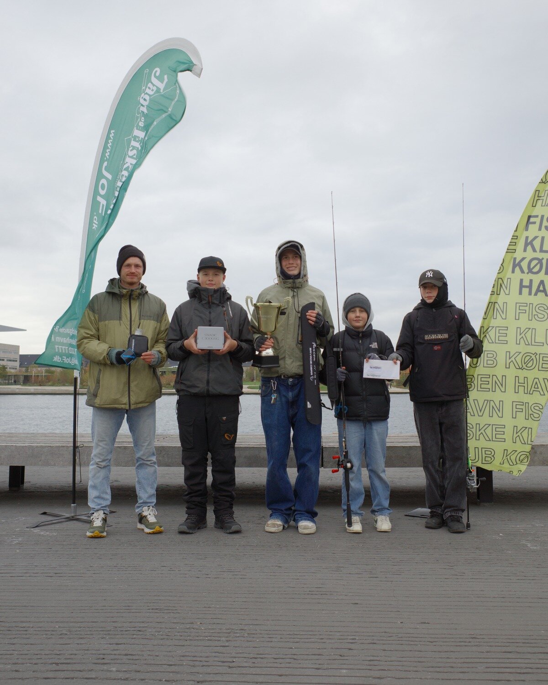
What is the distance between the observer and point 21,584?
304cm

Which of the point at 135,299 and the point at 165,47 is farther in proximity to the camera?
the point at 165,47

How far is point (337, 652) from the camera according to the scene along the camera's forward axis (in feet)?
7.36

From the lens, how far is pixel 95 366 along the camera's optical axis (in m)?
4.35

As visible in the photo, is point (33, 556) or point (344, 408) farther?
point (344, 408)

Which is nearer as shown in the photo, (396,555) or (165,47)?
(396,555)

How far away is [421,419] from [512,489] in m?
2.48

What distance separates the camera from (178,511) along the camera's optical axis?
16.1ft

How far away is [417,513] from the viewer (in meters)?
4.79

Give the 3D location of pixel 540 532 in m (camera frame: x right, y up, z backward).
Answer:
(2.04, -1.45, -4.18)

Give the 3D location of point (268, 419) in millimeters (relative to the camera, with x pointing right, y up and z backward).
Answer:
(-42, -608, -4320)

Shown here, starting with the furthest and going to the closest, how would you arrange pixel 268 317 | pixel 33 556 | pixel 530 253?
pixel 530 253 > pixel 268 317 > pixel 33 556

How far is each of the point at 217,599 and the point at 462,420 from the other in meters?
2.60

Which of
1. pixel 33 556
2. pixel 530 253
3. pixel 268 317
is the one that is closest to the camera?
pixel 33 556

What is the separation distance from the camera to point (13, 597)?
112 inches

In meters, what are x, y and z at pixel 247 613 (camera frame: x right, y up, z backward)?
(-0.13, -1.30, -2.62)

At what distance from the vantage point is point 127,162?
5191mm

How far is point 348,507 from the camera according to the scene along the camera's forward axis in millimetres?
4152

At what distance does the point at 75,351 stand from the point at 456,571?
3471mm

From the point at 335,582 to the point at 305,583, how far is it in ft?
0.57

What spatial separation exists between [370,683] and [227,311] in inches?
117

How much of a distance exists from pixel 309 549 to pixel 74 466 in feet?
7.68

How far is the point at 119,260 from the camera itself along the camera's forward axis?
14.6 feet
